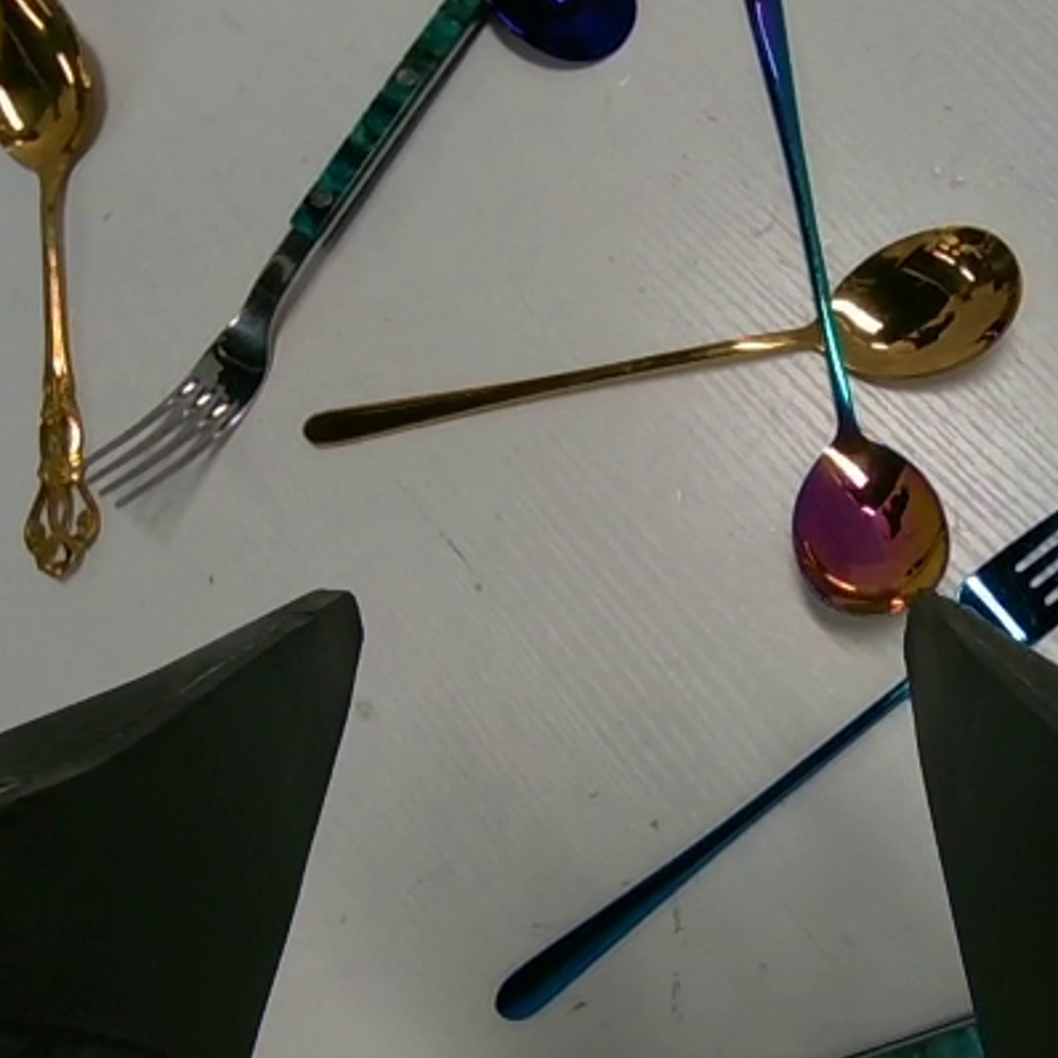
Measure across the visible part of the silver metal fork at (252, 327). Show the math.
Actual size ≈ 16.7 cm
Endpoints: (117, 503), (440, 84)
Size in pixels = √((440 − 117)² + (503 − 84)²) = 529 px
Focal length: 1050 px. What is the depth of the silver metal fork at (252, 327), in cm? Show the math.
Depth = focal length × actual size ÷ size in pixels = 1050 × 16.7 ÷ 529 = 33.1 cm
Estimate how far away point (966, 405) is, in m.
0.284
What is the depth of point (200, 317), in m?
0.331
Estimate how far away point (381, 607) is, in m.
0.303
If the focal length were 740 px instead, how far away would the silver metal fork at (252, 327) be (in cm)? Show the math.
Depth = focal length × actual size ÷ size in pixels = 740 × 16.7 ÷ 529 = 23.4 cm
